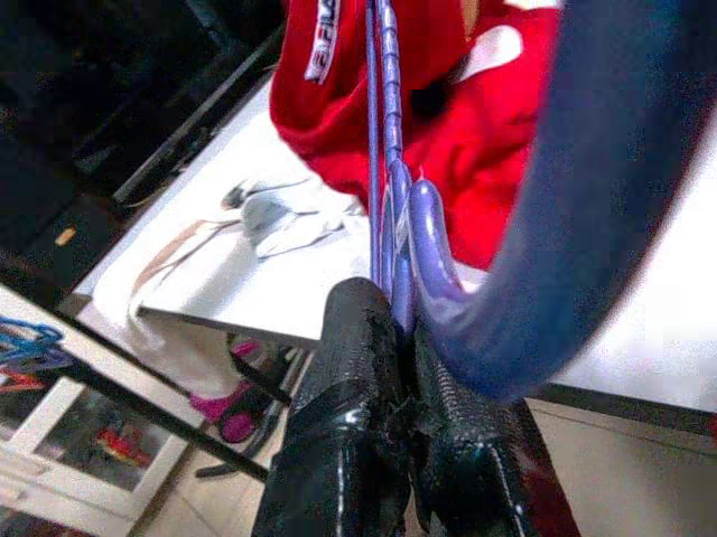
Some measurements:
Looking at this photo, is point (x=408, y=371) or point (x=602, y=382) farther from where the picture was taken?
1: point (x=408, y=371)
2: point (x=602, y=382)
2
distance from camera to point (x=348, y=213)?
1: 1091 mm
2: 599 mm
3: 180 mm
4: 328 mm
4
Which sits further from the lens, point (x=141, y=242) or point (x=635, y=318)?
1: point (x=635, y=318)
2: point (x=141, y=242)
2
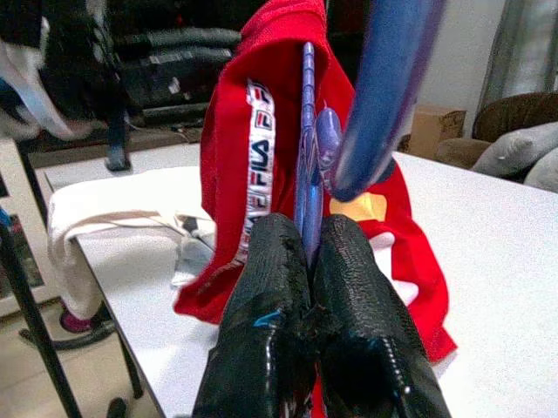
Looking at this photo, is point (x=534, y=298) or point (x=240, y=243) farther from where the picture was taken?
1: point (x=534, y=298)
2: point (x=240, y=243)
1
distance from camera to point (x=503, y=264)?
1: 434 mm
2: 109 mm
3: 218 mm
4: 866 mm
1
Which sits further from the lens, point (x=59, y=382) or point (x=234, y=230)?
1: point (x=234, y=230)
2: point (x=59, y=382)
2
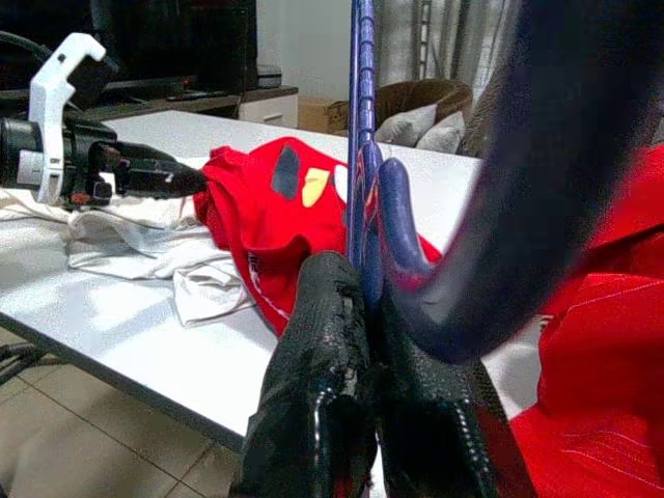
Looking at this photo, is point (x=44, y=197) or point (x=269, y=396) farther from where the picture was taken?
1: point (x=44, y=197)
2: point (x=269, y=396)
1
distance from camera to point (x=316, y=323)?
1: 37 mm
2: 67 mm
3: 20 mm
2
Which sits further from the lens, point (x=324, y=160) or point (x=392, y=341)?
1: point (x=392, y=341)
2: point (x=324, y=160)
2
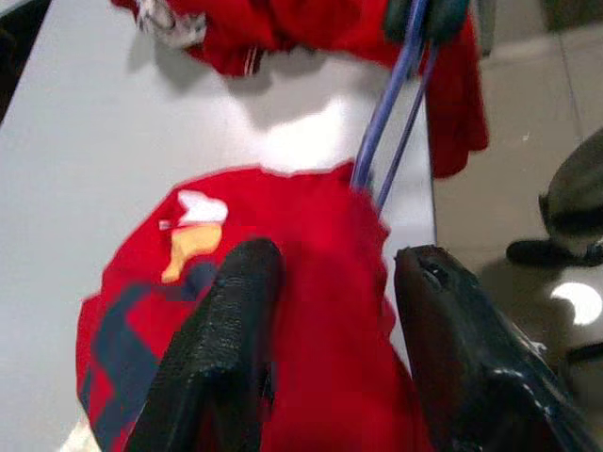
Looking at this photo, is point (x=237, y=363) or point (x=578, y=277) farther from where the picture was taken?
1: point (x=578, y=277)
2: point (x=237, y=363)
1
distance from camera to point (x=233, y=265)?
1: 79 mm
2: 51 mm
1
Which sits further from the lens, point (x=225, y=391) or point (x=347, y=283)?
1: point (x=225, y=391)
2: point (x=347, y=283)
2
